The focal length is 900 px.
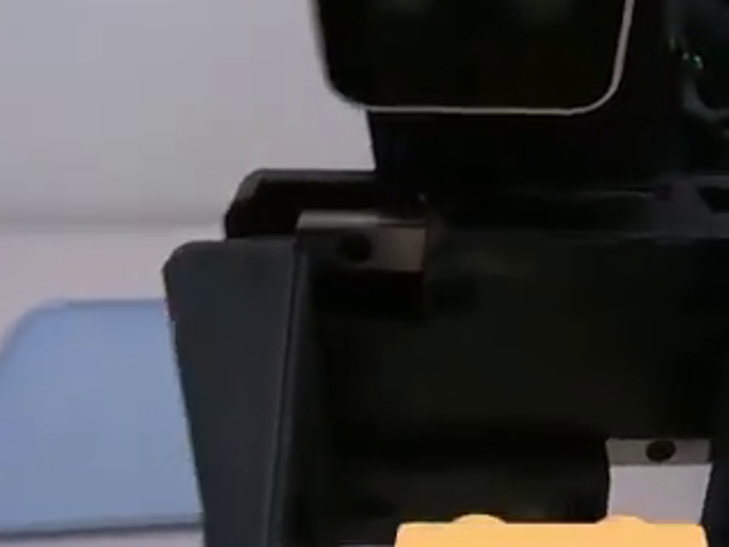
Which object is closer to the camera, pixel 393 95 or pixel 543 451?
pixel 393 95

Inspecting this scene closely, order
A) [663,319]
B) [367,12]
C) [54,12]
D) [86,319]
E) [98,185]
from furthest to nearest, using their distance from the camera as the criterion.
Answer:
[98,185], [54,12], [86,319], [663,319], [367,12]

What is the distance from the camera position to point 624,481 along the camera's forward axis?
57.3cm

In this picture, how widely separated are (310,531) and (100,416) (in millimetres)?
542

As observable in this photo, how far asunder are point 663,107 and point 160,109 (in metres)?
0.787

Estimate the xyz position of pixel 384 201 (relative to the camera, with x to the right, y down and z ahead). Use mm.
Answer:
(4, -12, 159)

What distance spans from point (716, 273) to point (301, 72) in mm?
768

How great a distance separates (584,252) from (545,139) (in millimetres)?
25

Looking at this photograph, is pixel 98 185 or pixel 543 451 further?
pixel 98 185

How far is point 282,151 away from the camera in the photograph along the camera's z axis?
0.908m

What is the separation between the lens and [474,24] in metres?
0.117

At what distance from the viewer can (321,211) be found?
0.160m

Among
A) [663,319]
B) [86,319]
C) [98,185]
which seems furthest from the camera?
[98,185]

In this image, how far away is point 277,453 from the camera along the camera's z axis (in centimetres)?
11.9

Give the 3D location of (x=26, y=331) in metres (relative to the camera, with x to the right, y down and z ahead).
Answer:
(-0.255, 0.045, 0.746)

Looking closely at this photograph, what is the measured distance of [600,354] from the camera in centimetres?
15.1

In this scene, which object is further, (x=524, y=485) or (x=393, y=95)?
(x=524, y=485)

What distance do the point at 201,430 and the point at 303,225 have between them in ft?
0.151

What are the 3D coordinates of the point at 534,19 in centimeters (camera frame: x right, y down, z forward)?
(2.2, -3.3, 11.5)

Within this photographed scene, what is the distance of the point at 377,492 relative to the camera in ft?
0.549

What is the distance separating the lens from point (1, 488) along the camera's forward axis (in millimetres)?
577

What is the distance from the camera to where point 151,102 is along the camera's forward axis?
2.908 feet
